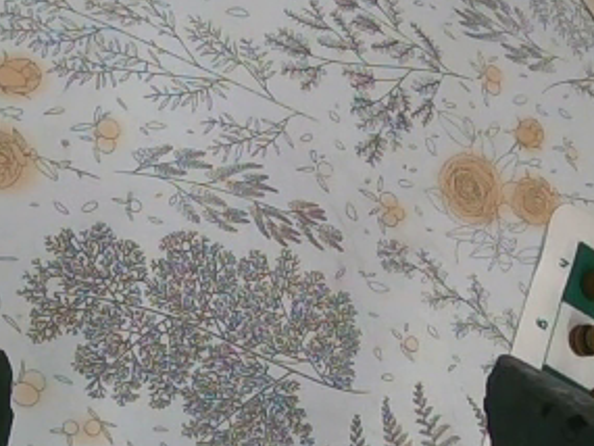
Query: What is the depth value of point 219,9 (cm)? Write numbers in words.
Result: Forty centimetres.
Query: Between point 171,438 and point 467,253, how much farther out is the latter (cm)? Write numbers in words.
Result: Nine centimetres.
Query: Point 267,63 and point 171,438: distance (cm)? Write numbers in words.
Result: Nineteen centimetres.
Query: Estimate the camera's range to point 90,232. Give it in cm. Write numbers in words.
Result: Thirty-four centimetres.
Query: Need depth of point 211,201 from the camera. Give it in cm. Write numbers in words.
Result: Thirty-seven centimetres.
